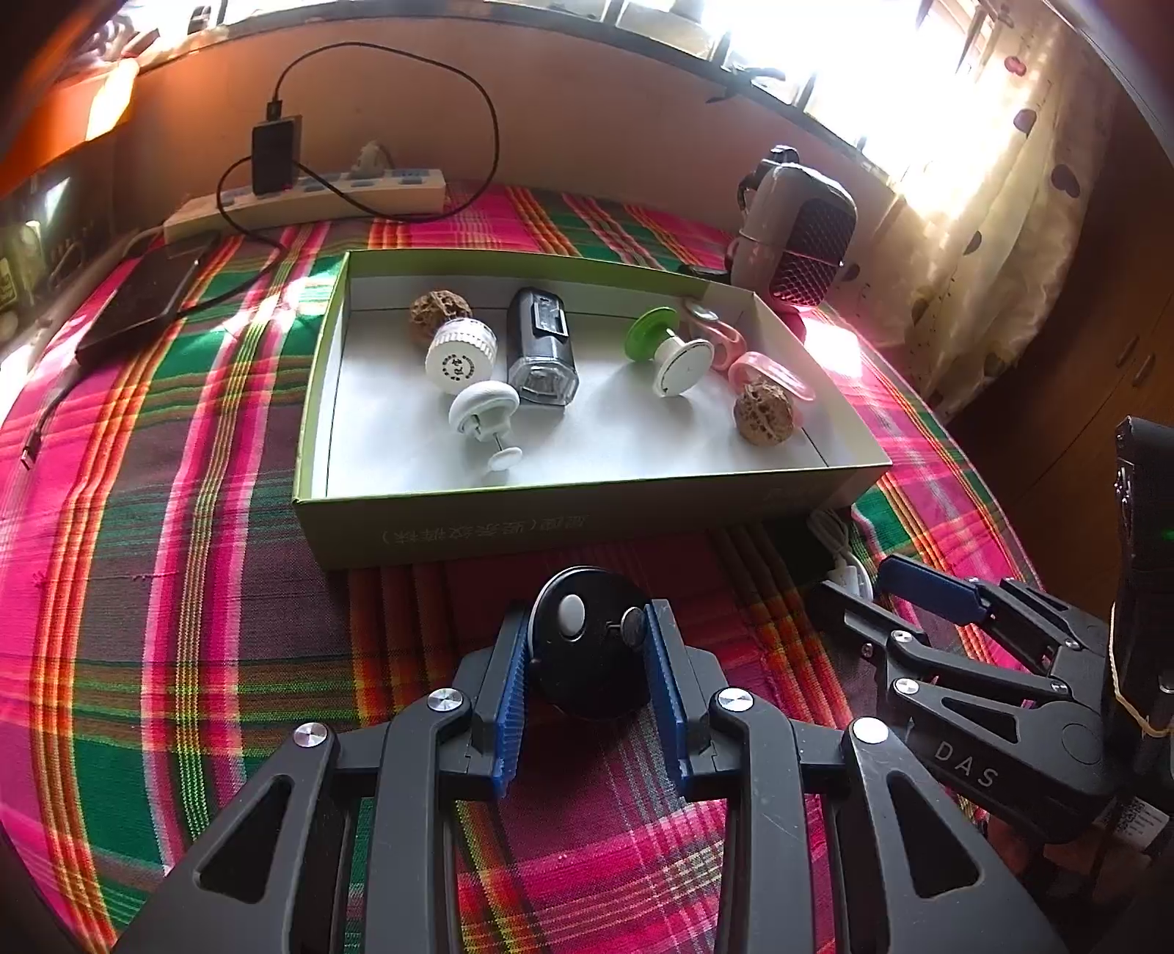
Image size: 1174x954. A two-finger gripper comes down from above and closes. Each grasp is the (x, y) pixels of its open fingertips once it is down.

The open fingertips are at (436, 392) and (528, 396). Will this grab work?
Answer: No

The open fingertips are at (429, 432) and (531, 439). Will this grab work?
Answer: Yes

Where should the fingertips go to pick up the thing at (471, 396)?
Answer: [[394, 437], [562, 434]]

